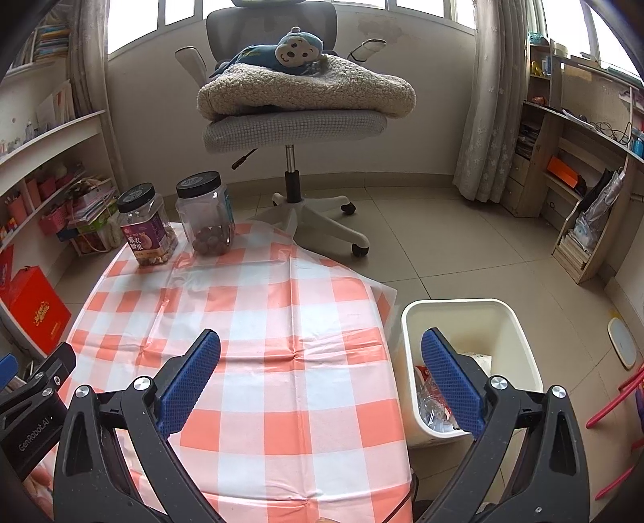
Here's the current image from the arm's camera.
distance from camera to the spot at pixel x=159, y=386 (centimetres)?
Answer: 6.5
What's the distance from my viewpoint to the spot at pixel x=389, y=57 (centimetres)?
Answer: 91.1
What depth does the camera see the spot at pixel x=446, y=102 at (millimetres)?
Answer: 1066
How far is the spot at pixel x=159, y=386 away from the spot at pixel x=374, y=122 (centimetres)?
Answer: 63.8
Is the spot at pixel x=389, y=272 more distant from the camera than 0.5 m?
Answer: yes
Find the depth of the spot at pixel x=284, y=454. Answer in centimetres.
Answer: 21.5
